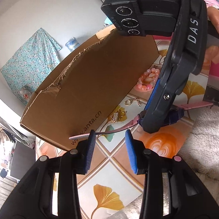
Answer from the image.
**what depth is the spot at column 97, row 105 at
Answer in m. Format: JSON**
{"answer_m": 0.17}

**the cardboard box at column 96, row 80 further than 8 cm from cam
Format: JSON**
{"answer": true}

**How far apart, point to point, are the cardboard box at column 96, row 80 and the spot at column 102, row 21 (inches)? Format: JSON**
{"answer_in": 108}

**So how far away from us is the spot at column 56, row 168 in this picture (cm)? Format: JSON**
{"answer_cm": 6}

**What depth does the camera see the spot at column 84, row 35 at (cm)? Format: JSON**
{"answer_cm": 185}

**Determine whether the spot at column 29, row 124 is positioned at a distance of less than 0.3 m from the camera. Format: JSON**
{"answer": true}

